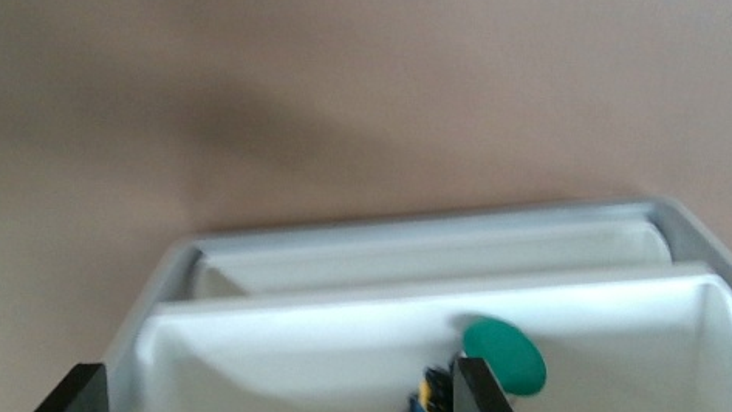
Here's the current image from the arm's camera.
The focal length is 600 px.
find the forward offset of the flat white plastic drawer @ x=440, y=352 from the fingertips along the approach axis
105 mm more.
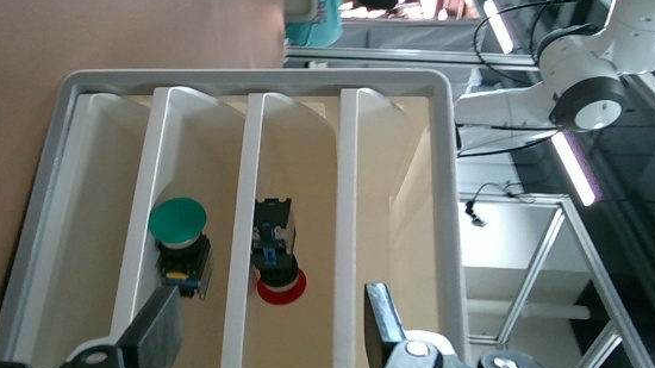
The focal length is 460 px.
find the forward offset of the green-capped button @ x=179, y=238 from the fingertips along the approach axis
141 mm more.
